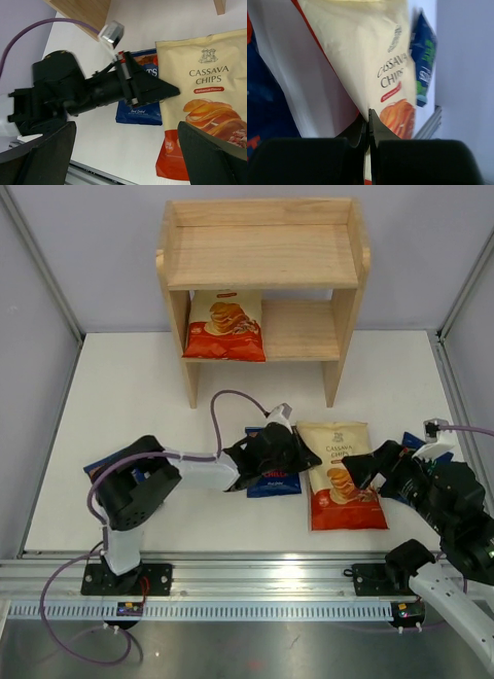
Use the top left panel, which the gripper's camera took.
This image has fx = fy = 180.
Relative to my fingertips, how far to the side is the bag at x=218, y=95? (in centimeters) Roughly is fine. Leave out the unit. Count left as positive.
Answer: -16
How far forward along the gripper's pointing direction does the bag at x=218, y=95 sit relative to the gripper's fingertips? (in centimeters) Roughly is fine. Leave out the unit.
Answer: 13
